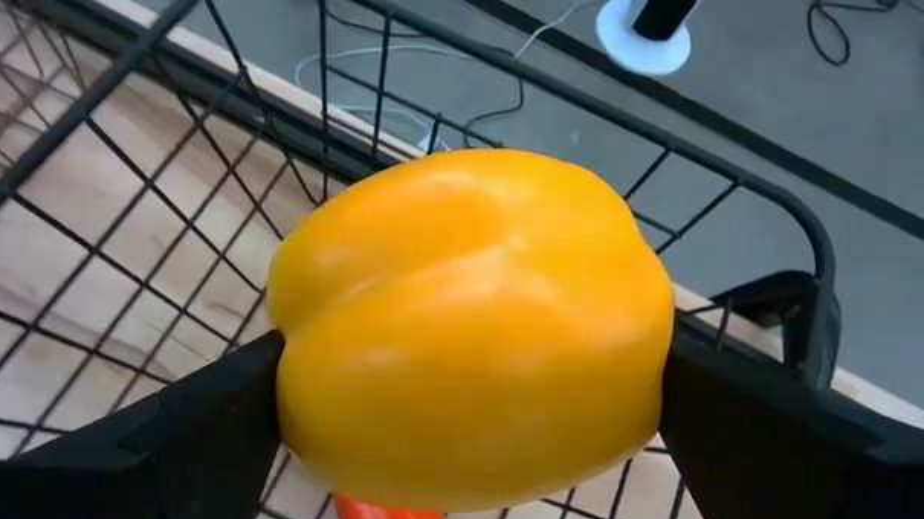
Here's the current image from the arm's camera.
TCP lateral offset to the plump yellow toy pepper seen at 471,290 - Left 4 millimeters
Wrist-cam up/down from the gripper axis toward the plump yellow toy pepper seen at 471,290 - Up
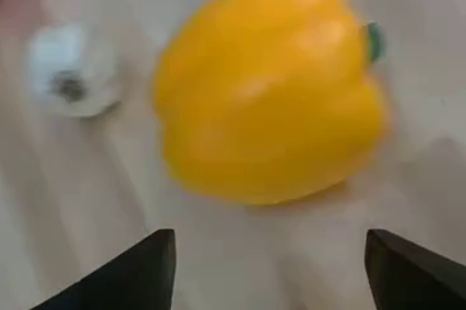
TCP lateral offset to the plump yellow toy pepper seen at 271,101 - Left 2 millimeters
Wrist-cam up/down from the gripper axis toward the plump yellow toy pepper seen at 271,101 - Up
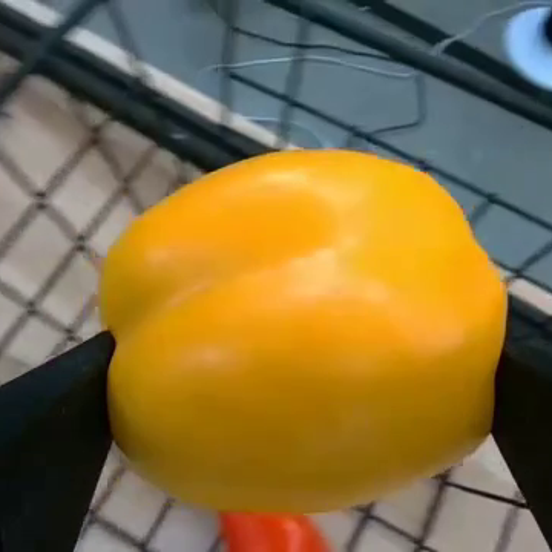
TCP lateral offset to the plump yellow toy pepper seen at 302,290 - Left 4 millimeters
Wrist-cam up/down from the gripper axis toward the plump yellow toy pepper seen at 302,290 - Up
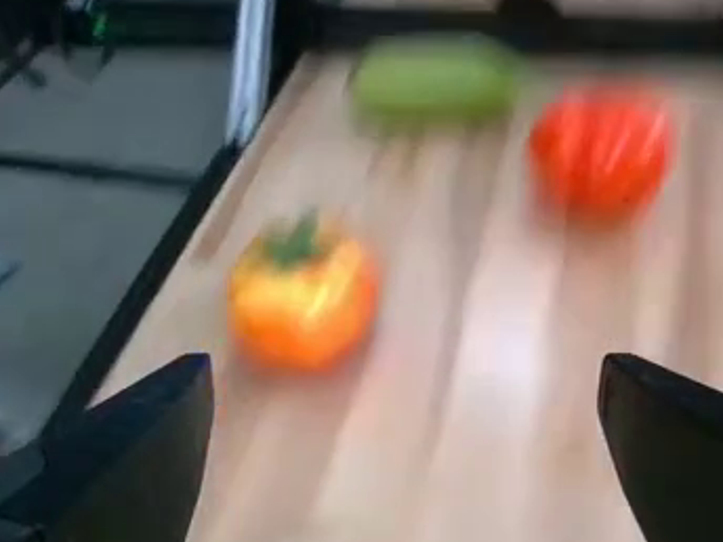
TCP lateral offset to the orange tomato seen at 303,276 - Left 38 millimeters
